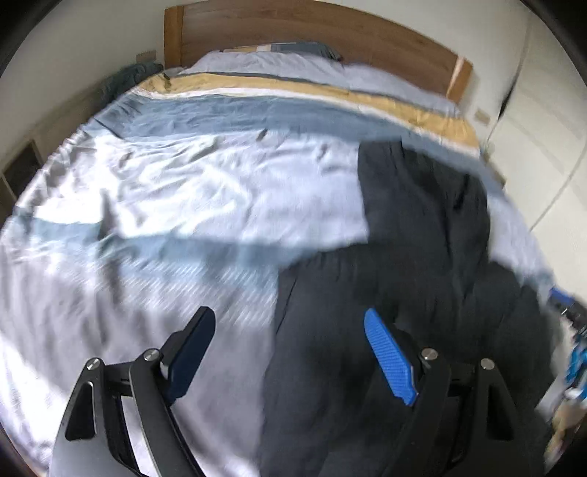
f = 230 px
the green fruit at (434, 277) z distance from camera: Green fruit not visible
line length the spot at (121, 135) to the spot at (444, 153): 107 centimeters
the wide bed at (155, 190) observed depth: 33 centimeters
